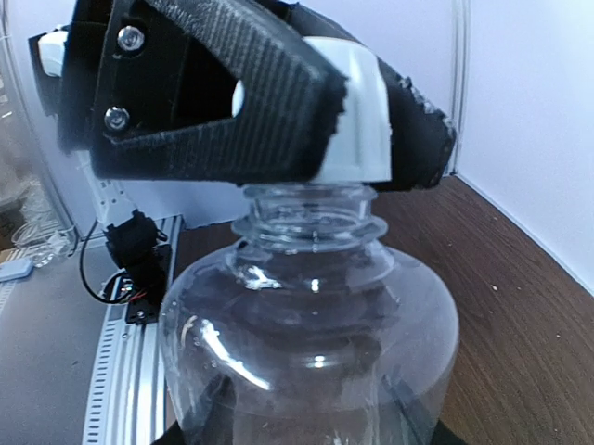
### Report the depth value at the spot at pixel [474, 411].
About 29.3 cm

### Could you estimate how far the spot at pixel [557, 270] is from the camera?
About 44.8 cm

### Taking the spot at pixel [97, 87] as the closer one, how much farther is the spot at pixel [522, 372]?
About 25.0 cm

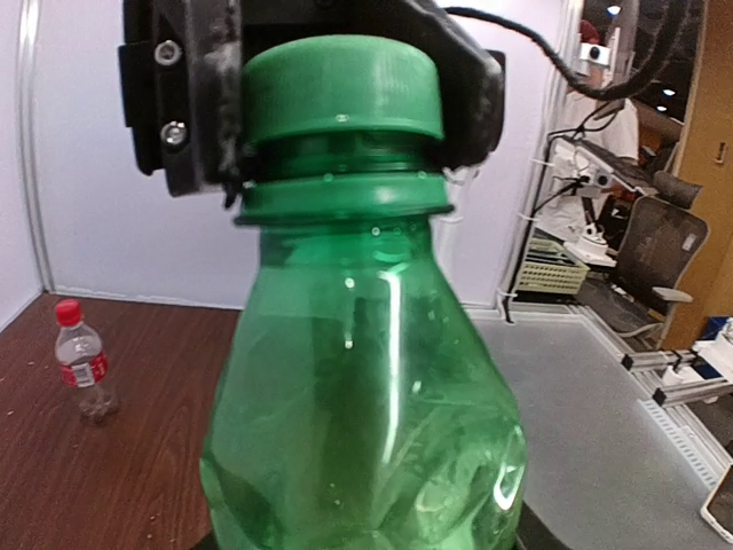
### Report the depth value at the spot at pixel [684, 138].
About 195.8 cm

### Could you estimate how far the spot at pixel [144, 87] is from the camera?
About 9.0 cm

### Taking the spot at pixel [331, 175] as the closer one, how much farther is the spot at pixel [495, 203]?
About 65.6 cm

